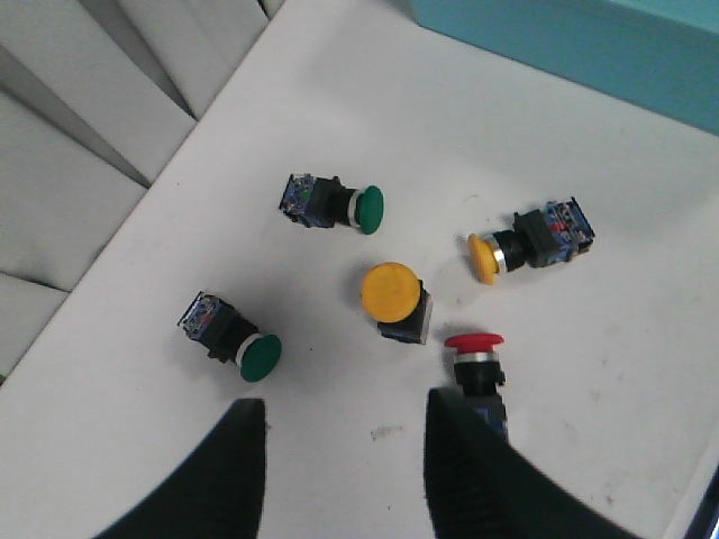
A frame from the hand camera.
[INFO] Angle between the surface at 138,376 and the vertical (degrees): 90
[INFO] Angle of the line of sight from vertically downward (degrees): 23
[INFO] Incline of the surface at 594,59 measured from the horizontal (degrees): 88
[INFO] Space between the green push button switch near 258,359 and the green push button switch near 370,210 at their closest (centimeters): 10
